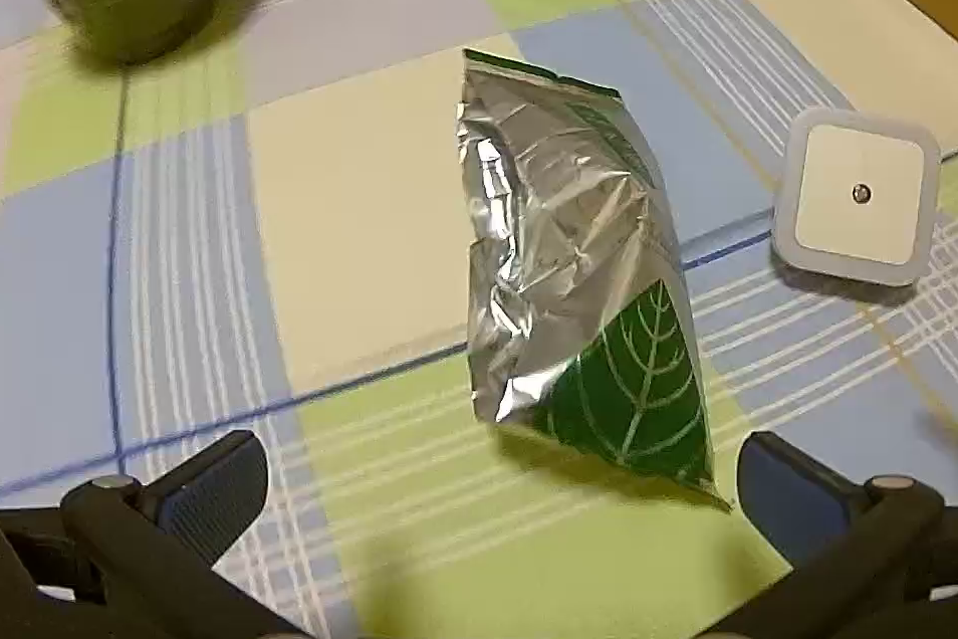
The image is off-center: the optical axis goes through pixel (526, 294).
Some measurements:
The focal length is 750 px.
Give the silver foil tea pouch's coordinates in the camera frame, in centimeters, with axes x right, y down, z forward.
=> 2.3, 2.5, 21.6
